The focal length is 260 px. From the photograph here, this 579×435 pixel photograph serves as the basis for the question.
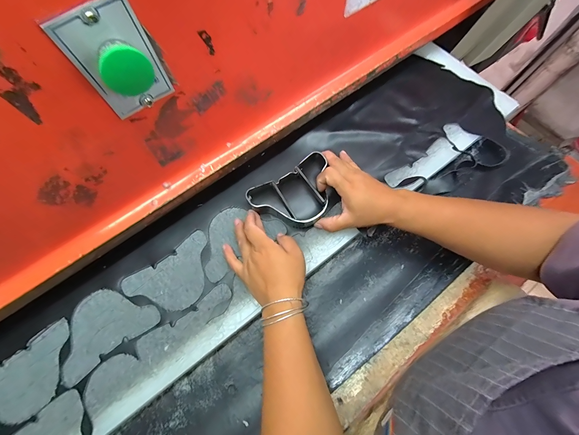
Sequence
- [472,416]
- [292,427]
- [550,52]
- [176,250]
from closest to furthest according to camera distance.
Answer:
[472,416]
[292,427]
[176,250]
[550,52]

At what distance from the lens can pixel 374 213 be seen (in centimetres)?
38.1

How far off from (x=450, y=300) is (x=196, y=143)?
0.441m

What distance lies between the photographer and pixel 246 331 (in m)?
0.403

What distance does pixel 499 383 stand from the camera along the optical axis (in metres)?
0.162

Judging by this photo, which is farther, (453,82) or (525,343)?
(453,82)

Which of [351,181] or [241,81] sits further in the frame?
[351,181]

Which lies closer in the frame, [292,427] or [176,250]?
[292,427]

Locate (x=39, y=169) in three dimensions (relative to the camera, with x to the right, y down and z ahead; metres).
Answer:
(-0.239, -0.046, 0.248)

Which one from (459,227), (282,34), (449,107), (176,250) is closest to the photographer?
(282,34)

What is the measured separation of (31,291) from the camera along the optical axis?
32.7cm

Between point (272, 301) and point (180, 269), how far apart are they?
0.537 feet

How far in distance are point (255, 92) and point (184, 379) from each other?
16.47 inches

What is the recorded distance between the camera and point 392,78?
1.719ft

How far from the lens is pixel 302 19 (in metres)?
0.313

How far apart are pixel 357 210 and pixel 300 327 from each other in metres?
0.183

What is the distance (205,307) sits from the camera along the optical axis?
0.381 metres

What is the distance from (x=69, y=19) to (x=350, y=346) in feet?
1.486

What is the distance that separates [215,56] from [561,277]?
1.395 ft

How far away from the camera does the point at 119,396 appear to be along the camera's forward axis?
343 millimetres

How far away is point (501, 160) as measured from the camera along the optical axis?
496 millimetres

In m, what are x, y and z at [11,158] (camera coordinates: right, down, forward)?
(-0.242, -0.051, 0.225)

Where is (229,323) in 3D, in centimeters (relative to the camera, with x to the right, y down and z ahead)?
(-8.6, 15.2, 37.1)
